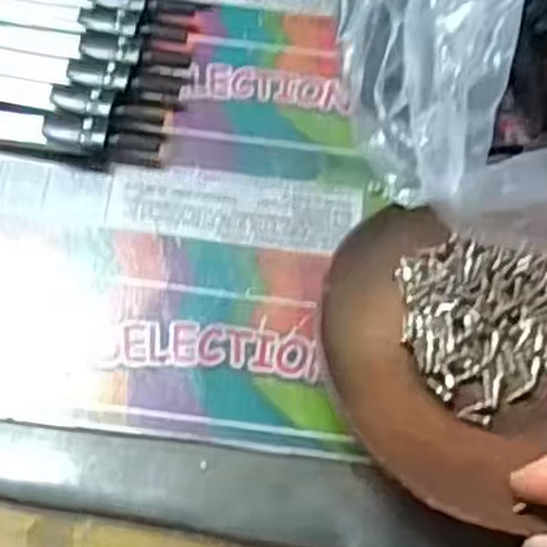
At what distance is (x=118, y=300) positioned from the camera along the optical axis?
264 mm

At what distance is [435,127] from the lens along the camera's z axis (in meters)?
0.27

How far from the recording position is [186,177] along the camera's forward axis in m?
0.30

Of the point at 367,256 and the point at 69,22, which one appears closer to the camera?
the point at 367,256

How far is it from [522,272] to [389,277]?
1.77 inches

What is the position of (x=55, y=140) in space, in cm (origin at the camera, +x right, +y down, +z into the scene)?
(-7.7, -4.6, 28.7)

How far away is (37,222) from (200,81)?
0.284ft

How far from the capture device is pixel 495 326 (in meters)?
0.27

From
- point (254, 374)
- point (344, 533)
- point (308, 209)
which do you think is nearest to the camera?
point (344, 533)

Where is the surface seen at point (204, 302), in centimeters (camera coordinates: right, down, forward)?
(-2.3, 1.0, 27.0)

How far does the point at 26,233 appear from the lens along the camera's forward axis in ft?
0.90

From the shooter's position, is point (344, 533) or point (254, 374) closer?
point (344, 533)

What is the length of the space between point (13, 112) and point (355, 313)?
141 millimetres

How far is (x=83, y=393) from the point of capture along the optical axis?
243 millimetres

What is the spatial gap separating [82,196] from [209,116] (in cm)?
5.9

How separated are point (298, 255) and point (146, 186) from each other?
5.9 centimetres

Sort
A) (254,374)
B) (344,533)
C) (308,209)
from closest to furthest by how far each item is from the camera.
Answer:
(344,533)
(254,374)
(308,209)

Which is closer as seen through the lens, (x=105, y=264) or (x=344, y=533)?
(x=344, y=533)

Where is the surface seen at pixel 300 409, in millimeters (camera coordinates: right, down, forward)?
(8, 42, 254)

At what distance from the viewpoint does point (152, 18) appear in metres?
0.32

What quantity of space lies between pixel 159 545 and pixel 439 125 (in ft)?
0.50

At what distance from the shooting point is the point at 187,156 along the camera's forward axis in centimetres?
30.2

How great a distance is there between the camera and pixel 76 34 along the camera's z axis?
0.31 meters
